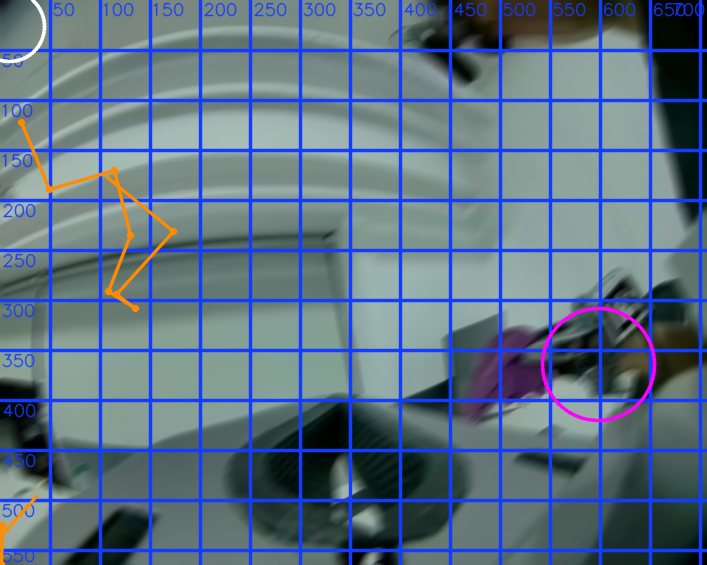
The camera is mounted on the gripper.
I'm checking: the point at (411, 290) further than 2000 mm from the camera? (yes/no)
No

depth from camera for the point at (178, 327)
~645 mm

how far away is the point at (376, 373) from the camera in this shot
~697 mm

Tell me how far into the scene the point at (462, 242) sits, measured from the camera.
~1163 mm

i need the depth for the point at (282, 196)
~768 mm

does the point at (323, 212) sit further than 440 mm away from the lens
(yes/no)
Yes

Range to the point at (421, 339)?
~827 mm

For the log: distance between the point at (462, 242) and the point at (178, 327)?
~1561 mm

